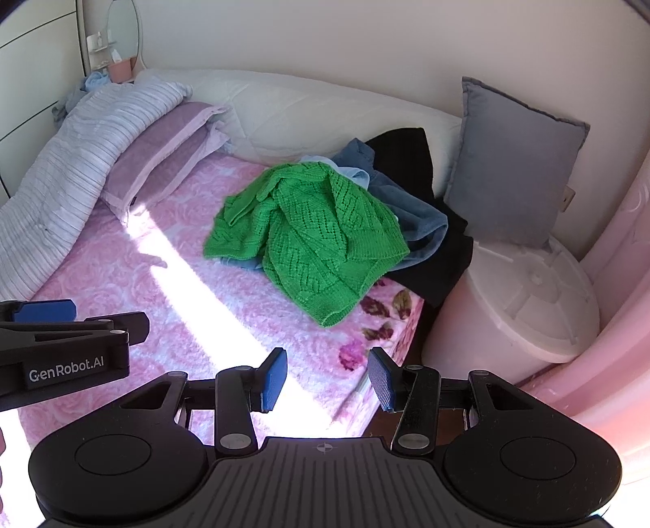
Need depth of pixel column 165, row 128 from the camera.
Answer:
677 mm
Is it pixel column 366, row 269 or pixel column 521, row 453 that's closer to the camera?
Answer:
pixel column 521, row 453
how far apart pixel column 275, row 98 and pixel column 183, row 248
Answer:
492 mm
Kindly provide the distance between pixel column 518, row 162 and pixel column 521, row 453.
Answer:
718 mm
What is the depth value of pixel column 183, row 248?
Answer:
643 mm
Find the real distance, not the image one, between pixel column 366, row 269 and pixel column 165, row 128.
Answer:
675 mm
